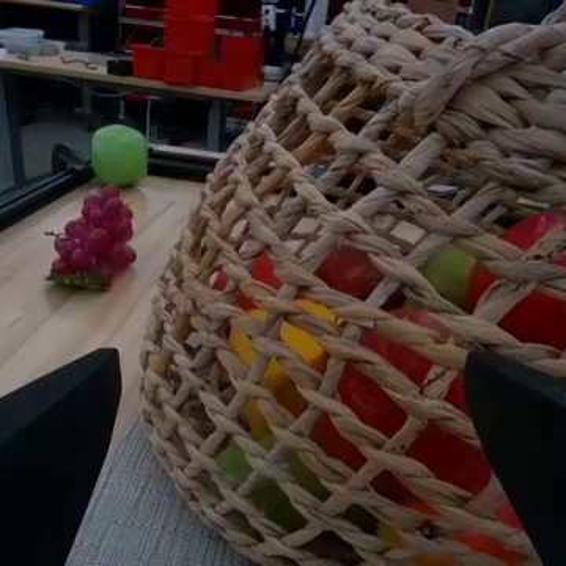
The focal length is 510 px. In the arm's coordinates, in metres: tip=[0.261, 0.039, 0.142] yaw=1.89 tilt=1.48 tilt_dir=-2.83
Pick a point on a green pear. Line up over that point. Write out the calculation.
Green pear: at (448, 266)
Spot straight below the gripper: below the picture
Error right in the picture ≈ 0.045 m
Error up in the picture ≈ 0.047 m
Picture right, in the arm's axes = (cos(yaw), sin(yaw)) = (cos(1.89), sin(1.89)) = (-0.314, 0.949)
Picture up, in the arm's axes = (-sin(yaw), cos(yaw)) = (-0.949, -0.314)
Move = error right · picture right + error up · picture up = 0.045 · (-0.314, 0.949) + 0.047 · (-0.949, -0.314) = (-0.059, 0.028) m
New position = tip + move = (0.261, 0.039) + (-0.059, 0.028) = (0.202, 0.067) m
Length of the move = √((-0.059)² + 0.028²) = 0.065 m
Lined up before the move (within 0.02 m)? 0.065 ≥ 0.02, so no
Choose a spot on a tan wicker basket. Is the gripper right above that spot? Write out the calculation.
Tan wicker basket: at (425, 109)
Spot straight below the gripper: below the picture
Error right in the picture ≈ 0.034 m
Error up in the picture ≈ 0.064 m
Picture right, in the arm's axes = (cos(yaw), sin(yaw)) = (cos(1.89), sin(1.89)) = (-0.314, 0.949)
Picture up, in the arm's axes = (-sin(yaw), cos(yaw)) = (-0.949, -0.314)
Move = error right · picture right + error up · picture up = 0.034 · (-0.314, 0.949) + 0.064 · (-0.949, -0.314) = (-0.071, 0.012) m
New position = tip + move = (0.261, 0.039) + (-0.071, 0.012) = (0.190, 0.051) m
Length of the move = √((-0.071)² + 0.012²) = 0.072 m
Lined up (within 0.02 m)? 0.072 ≥ 0.02, so no
